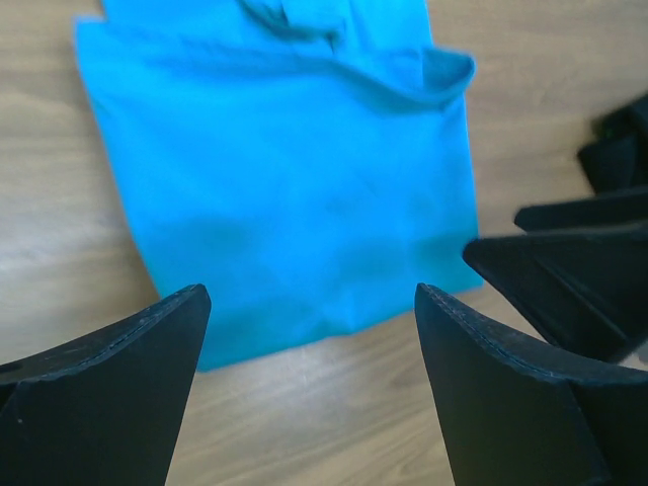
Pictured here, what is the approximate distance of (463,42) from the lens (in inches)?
12.95

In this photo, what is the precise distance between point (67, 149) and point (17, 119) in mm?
24

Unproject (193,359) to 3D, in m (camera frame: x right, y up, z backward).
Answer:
(-0.045, -0.038, -0.135)

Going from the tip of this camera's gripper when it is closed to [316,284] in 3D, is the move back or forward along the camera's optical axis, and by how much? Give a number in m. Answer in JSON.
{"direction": "forward", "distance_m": 0.089}

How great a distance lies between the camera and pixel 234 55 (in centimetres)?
21.9

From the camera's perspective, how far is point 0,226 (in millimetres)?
187

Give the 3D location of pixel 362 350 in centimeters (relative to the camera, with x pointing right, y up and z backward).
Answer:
(2.5, -7.1, -27.7)

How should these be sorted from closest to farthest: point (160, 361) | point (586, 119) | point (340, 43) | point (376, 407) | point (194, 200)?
point (160, 361)
point (194, 200)
point (340, 43)
point (376, 407)
point (586, 119)

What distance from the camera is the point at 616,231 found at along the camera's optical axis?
15.2 cm

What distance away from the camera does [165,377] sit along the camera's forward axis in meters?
0.11

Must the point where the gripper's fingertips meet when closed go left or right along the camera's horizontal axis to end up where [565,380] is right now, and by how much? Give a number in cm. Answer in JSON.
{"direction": "right", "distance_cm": 4.2}

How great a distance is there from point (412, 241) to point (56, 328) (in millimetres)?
215

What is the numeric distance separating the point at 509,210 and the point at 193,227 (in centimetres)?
27.3

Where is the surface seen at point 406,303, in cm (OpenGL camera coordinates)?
(5.5, -3.7, -27.3)

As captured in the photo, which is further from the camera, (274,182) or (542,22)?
(542,22)

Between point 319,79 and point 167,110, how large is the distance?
94 millimetres

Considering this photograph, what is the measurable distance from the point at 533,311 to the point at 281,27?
207 mm

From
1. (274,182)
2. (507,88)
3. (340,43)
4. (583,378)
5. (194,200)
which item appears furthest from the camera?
(507,88)

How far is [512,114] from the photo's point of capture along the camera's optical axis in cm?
35.5

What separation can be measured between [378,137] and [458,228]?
0.09 meters

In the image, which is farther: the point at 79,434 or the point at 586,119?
the point at 586,119

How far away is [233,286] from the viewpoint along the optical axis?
0.22m

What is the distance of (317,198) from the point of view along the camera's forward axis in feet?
0.80

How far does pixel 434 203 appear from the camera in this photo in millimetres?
286

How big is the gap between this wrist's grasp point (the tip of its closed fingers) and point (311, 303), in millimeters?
87

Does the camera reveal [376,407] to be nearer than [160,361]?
No

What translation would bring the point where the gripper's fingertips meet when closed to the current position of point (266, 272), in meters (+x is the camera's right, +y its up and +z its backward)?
(-0.028, 0.003, -0.076)
